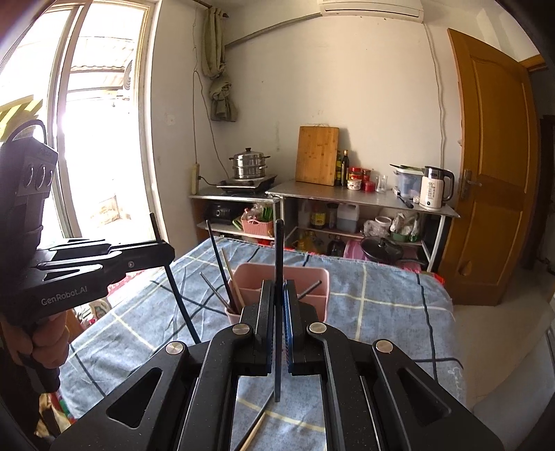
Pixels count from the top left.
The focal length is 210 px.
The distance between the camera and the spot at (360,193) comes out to 130 centimetres.
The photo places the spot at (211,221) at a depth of 166 centimetres.
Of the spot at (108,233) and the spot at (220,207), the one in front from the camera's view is the spot at (220,207).
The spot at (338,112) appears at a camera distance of 135 centimetres.
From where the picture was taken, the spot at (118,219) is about 324 centimetres away.
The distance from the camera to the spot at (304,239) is 167 centimetres.
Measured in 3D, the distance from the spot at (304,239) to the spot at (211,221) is 75 centimetres.
